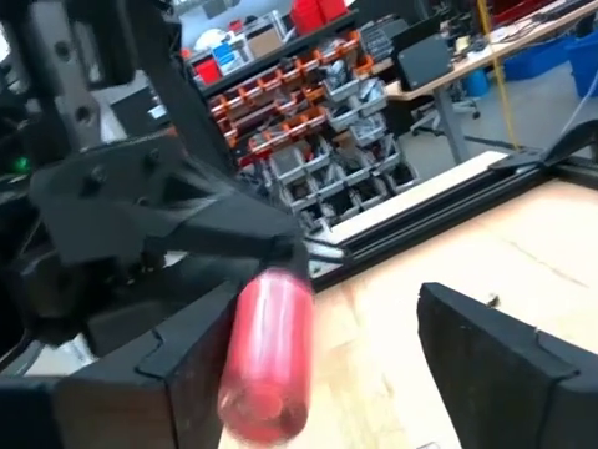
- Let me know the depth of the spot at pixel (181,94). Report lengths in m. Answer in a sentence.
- That's 0.43 meters.
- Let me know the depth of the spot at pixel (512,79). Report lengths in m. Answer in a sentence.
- That's 3.63 meters.
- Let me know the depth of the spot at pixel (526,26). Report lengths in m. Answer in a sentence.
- That's 2.05 meters.
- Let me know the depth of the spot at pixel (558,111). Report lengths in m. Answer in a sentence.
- That's 2.72 meters.
